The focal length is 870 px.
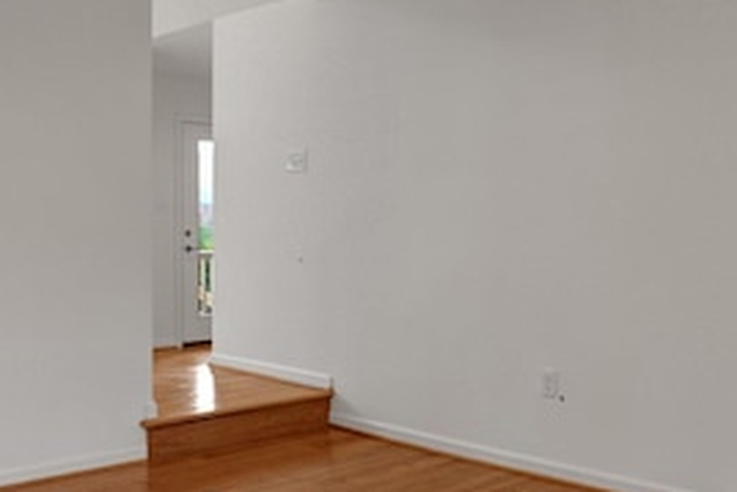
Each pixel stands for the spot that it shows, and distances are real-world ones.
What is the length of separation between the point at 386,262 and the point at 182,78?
378cm

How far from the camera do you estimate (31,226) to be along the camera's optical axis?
13.0ft

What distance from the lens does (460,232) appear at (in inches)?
175

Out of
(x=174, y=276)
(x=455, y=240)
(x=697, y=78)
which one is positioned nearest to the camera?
(x=697, y=78)

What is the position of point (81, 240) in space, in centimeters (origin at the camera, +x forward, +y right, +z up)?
(411, -134, 3)

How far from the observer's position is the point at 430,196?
4.60 meters

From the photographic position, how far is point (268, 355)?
5598 millimetres

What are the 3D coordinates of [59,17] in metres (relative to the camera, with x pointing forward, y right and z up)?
(3.99, -1.42, 1.05)

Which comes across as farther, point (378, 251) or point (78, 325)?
point (378, 251)

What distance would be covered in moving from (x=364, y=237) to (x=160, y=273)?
124 inches

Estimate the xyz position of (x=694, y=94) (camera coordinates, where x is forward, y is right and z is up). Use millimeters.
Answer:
(3542, 1349, 628)

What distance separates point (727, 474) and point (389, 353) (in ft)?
6.31

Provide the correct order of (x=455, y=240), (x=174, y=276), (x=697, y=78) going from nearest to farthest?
1. (x=697, y=78)
2. (x=455, y=240)
3. (x=174, y=276)

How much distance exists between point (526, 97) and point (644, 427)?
1.61m

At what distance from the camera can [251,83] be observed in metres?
5.68

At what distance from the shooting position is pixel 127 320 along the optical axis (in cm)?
429

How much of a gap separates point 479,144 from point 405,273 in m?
0.85

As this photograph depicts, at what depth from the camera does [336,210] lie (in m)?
5.12

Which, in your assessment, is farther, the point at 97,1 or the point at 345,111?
the point at 345,111

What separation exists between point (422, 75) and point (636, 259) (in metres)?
1.58

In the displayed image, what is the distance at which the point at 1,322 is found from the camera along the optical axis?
3.87 m

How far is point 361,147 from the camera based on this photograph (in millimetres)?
4966

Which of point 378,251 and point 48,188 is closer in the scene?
point 48,188
